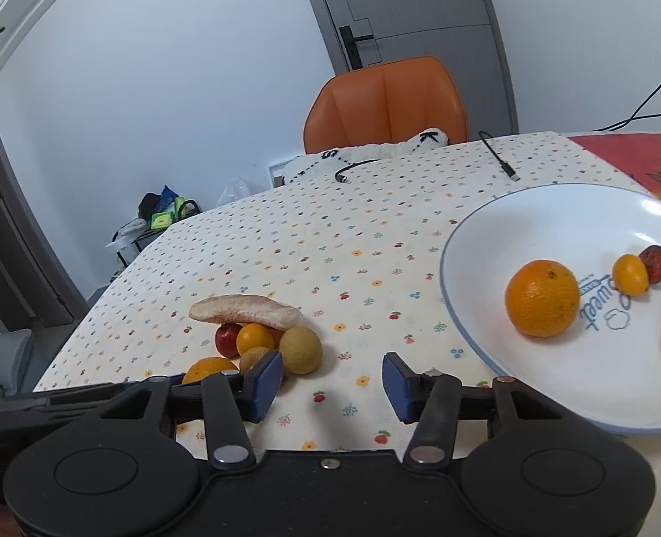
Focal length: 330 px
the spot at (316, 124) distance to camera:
35.9 inches
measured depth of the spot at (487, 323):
6.3 inches
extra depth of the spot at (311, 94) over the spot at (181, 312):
48.7 inches
